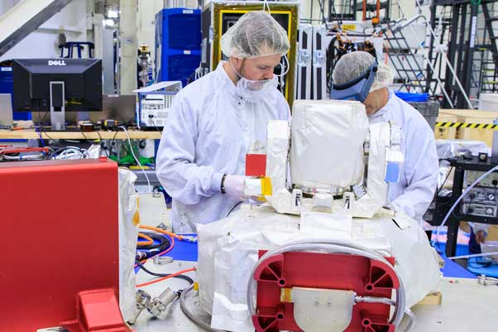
0.1 metres of clearance, enough for the white cylindrical component at (328, 143)? Reply YES or NO.
=> NO.
How far are the white cylindrical component at (328, 143) and the silver hose at (329, 249) from each other in metres? Just the number.
=> 0.36
Work out how far the white cylindrical component at (328, 143) is from the camera's viewpoint. [metres] Just the number.
=> 2.49
